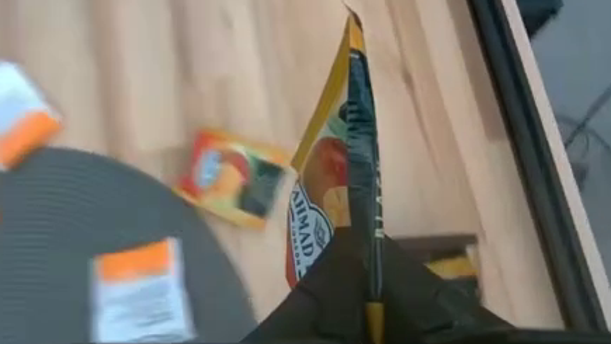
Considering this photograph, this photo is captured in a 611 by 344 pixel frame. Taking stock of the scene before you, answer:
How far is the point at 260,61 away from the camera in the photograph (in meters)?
0.378

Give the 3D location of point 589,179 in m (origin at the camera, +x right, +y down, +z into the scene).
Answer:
(0.738, 0.018, 1.160)

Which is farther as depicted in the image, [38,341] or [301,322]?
[38,341]

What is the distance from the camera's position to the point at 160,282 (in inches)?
13.07

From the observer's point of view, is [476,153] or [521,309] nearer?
[521,309]

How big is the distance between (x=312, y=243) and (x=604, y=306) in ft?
0.954

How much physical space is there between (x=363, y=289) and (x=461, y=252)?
0.750 ft

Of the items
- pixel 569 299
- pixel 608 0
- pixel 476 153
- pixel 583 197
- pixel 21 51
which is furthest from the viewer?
pixel 608 0

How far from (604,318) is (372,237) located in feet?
0.978

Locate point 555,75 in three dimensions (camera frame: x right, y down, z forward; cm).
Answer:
(68.4, -26.5, 122.4)

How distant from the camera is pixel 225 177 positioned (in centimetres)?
35.1

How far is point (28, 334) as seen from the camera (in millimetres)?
334

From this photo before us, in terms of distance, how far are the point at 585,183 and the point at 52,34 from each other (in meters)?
1.223

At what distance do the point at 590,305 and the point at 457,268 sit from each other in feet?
0.351

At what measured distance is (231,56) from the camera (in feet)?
1.244

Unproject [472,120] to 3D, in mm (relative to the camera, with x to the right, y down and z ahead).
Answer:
(133, -41, 359)

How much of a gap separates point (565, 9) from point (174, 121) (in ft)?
4.281

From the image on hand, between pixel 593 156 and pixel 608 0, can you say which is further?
pixel 608 0

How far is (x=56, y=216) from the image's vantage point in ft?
1.158

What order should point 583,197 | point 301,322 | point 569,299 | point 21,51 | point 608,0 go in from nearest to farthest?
1. point 301,322
2. point 569,299
3. point 21,51
4. point 583,197
5. point 608,0

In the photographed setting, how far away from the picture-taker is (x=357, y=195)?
10.0 centimetres

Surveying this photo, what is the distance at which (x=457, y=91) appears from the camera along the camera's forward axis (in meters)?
0.365

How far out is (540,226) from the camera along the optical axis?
13.29 inches
